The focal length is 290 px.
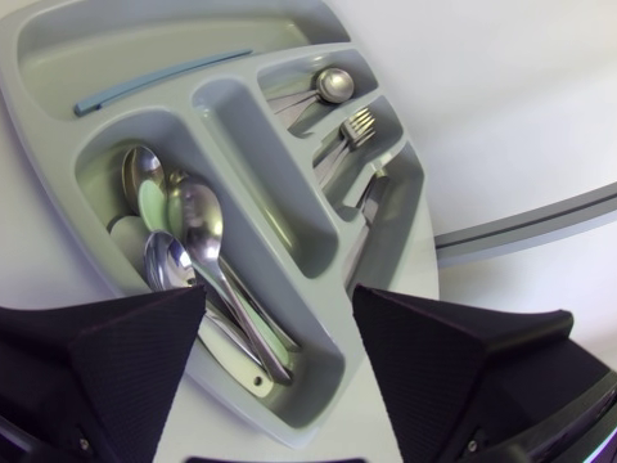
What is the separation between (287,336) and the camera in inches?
6.87

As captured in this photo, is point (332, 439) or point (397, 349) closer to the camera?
point (397, 349)

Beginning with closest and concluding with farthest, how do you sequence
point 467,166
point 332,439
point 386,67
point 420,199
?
point 332,439, point 420,199, point 386,67, point 467,166

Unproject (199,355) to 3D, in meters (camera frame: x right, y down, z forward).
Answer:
(-0.045, 0.054, 0.111)

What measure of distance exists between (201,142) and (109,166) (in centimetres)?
5.0

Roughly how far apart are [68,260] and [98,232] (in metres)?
0.03

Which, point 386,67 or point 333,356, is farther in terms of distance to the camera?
point 386,67

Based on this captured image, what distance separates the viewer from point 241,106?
15.6 centimetres

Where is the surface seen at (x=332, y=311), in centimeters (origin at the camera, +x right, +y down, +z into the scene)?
(1.5, 4.8, 17.0)

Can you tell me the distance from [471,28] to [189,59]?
571mm

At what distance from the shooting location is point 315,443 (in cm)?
18.8

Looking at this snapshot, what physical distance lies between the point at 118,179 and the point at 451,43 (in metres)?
0.64

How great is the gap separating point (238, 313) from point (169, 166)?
0.283ft

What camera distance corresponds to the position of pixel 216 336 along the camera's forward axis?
144 millimetres

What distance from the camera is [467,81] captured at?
508mm

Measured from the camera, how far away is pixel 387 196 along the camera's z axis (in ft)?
1.14

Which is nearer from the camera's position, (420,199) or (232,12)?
(232,12)

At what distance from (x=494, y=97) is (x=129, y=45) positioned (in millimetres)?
671

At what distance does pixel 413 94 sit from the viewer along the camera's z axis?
0.58m

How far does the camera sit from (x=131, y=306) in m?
0.06

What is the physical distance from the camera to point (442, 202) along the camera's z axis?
0.74m

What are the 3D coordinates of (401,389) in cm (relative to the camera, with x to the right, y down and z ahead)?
(2.9, 4.8, 7.7)

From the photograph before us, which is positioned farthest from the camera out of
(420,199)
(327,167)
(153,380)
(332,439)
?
(420,199)
